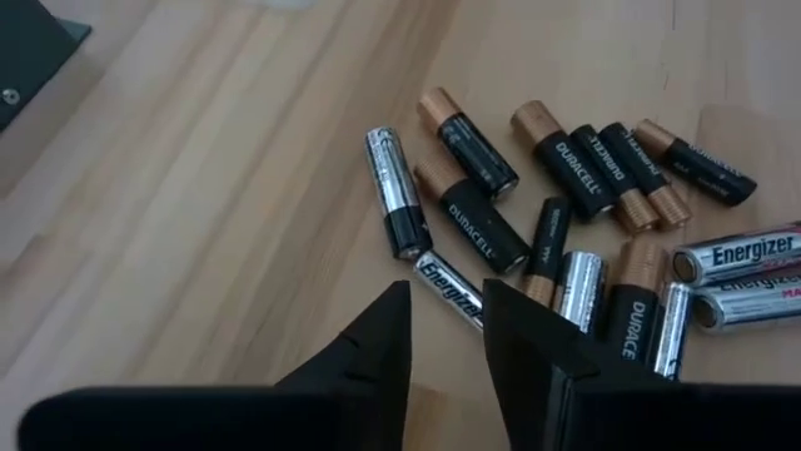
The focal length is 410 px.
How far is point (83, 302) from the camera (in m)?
0.14
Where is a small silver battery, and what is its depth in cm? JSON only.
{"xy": [457, 292], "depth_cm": 12.5}
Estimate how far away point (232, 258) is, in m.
0.14
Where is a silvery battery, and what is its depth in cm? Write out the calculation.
Position in the image: (757, 302)
Edges: (745, 282), (749, 327)
Size in pixels = sqrt((749 - 745)^2 + (327 - 282)^2) = 45 px
True size: about 1.3 cm
Depth = focal length * true size / size in pixels = 410 * 1.3 / 45 = 11.8 cm
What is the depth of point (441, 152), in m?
0.15
